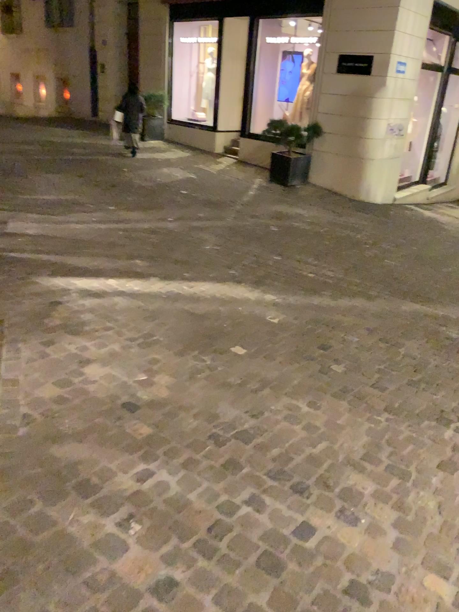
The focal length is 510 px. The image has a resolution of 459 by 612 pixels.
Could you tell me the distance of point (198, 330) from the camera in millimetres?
3373

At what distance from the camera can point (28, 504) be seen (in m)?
1.74

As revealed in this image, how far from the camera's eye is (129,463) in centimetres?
201

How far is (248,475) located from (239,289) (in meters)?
2.35

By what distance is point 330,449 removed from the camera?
229 centimetres

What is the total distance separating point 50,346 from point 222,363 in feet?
3.22

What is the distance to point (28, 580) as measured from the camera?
1467 mm

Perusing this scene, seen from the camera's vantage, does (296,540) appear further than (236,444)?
No

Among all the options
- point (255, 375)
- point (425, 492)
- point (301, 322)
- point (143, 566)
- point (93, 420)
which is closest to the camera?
point (143, 566)

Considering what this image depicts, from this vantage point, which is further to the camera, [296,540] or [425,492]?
[425,492]

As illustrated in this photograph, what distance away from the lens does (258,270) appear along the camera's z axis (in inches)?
190

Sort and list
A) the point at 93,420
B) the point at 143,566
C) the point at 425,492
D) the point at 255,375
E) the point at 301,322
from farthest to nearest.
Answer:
the point at 301,322 > the point at 255,375 > the point at 93,420 > the point at 425,492 > the point at 143,566

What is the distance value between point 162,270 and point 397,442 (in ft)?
8.55

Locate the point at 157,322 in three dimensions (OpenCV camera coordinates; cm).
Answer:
(-47, 16, 339)

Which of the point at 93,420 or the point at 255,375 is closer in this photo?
the point at 93,420

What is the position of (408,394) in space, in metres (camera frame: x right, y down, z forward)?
(1.04, 0.55, 2.94)

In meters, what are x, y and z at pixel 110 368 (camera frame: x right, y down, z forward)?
(-0.64, 0.37, 2.73)

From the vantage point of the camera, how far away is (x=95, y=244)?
4.83 m

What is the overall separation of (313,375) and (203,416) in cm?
85

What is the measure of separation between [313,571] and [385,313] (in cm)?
289

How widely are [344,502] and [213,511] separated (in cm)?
52

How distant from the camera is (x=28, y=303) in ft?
11.2

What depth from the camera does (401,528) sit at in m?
1.88
